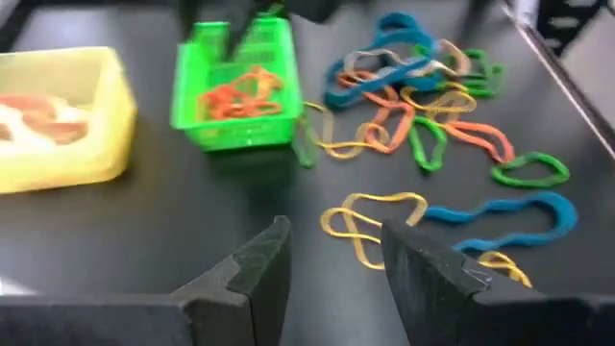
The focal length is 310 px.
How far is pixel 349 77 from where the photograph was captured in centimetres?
38.3

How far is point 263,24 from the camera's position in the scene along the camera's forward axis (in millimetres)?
357

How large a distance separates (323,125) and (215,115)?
0.117m

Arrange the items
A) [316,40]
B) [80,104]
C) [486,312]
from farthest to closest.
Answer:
[316,40] > [80,104] > [486,312]

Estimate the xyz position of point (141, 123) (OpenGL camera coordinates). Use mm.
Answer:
(-188, 58, -344)

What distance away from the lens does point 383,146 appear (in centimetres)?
33.0

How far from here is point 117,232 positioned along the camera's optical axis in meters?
0.279

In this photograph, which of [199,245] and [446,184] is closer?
[199,245]

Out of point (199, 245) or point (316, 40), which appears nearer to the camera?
point (199, 245)

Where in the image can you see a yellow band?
(370, 216)

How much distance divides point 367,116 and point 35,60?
0.347 metres

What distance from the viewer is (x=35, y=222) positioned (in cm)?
28.2

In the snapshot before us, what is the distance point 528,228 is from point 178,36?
1.555 ft

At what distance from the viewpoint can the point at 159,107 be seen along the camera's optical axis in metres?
0.356

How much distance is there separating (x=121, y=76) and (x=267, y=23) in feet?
0.548

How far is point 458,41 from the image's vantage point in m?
0.430

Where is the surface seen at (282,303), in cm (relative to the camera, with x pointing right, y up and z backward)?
(-0.8, -3.5, -8.5)

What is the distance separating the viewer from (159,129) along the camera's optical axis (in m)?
0.340
